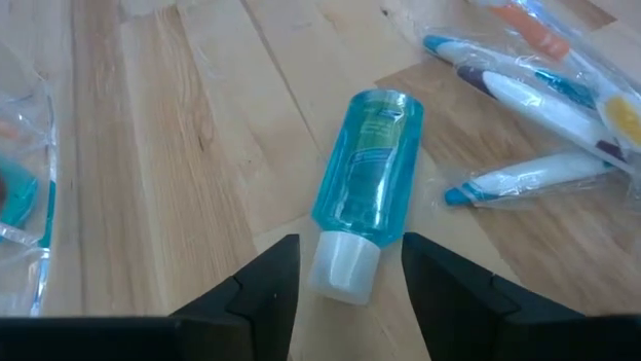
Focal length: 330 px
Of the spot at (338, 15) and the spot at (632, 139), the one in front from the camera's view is the spot at (632, 139).
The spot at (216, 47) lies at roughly 21.3 cm from the camera.
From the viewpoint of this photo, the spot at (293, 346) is 12.1 cm away.
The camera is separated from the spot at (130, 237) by 15.3 cm.
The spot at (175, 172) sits 16.8 cm from the camera.
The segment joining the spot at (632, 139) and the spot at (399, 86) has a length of 9.9 cm.
